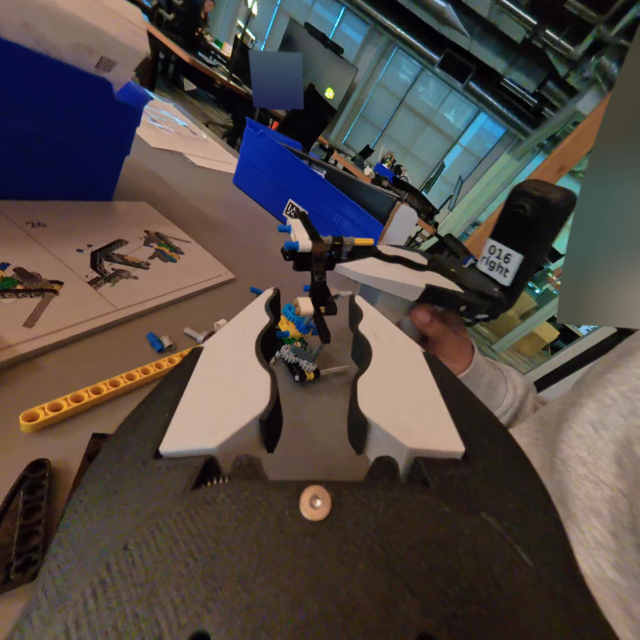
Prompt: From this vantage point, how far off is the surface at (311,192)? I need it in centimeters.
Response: The surface at (311,192) appears at a camera distance of 43 cm.

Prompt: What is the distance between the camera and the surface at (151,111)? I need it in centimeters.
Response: Relative to the camera, the surface at (151,111) sits at a depth of 51 cm.

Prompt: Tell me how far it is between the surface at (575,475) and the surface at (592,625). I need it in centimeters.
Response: The vector from the surface at (575,475) to the surface at (592,625) has a length of 19 cm.

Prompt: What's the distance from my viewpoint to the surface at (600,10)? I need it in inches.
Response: The distance from the camera to the surface at (600,10) is 103 in.

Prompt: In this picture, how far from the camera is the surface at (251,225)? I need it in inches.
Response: The surface at (251,225) is at a depth of 16 in.

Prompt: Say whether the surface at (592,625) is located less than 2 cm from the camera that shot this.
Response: No

